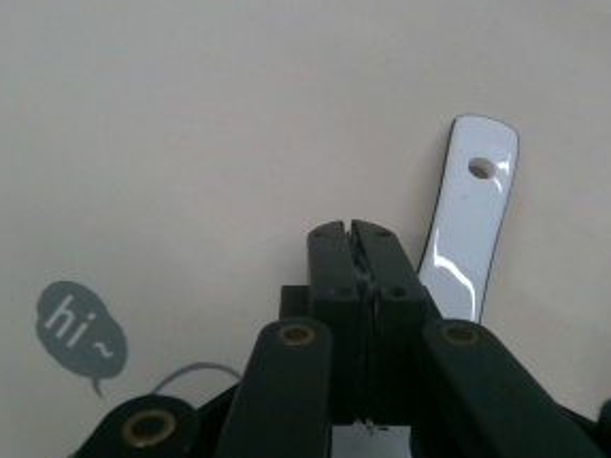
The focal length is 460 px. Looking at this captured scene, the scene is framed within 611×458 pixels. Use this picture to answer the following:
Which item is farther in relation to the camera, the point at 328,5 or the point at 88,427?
the point at 328,5

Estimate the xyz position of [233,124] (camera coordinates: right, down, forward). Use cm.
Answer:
(-2.1, -3.1, 13.7)

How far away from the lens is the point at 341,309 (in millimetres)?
76

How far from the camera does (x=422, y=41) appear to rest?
138mm

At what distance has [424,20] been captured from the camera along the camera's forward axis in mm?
141

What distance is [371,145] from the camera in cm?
13.0

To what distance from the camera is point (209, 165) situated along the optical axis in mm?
134

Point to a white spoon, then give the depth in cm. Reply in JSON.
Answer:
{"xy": [475, 207], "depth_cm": 12.0}

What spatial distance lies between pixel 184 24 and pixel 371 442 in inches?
5.35

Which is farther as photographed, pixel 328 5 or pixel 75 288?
pixel 328 5

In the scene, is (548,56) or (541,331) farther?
(548,56)

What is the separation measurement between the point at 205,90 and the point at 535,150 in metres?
0.10

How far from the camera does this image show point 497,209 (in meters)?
0.12

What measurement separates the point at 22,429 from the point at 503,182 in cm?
13.9

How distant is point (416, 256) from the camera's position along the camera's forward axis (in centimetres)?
11.9

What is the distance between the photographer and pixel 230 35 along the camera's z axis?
14.8cm

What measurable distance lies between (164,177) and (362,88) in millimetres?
63

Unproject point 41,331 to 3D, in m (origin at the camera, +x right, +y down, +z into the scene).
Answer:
(-0.071, 0.027, 0.124)
